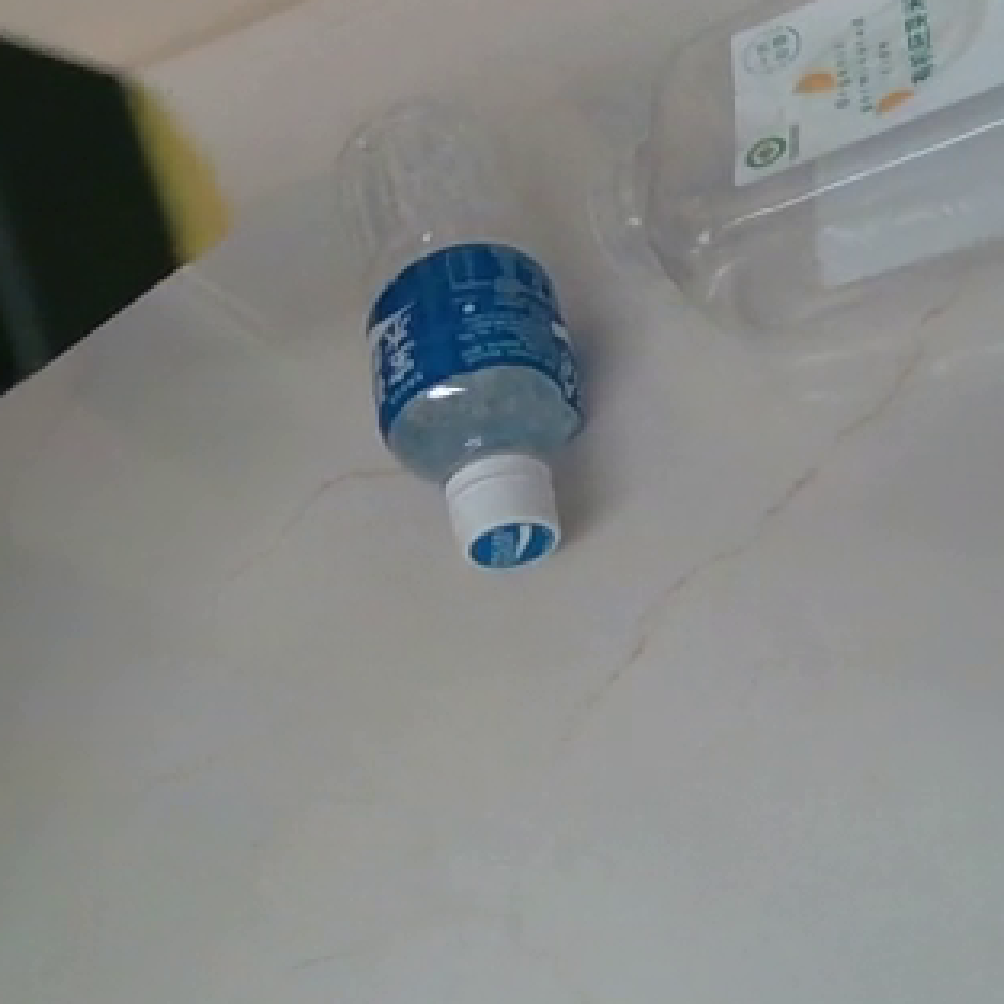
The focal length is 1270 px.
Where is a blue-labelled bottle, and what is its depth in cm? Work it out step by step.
Location: (479, 383)
Endpoints: (371, 350), (564, 320)
Apparent size = √((564 - 371)² + (350 - 320)²) = 195 px
Real size ≈ 5.9 cm
Depth = focal length × real size / apparent size = 1270 × 5.9 / 195 = 38.4 cm
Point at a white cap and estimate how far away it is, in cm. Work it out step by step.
Location: (498, 495)
Endpoints: (492, 455), (514, 565)
Apparent size = √((514 - 492)² + (565 - 455)²) = 112 px
Real size ≈ 3.2 cm
Depth = focal length × real size / apparent size = 1270 × 3.2 / 112 = 36.3 cm
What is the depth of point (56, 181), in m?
0.212
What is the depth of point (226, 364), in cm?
53.8
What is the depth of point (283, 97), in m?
0.625
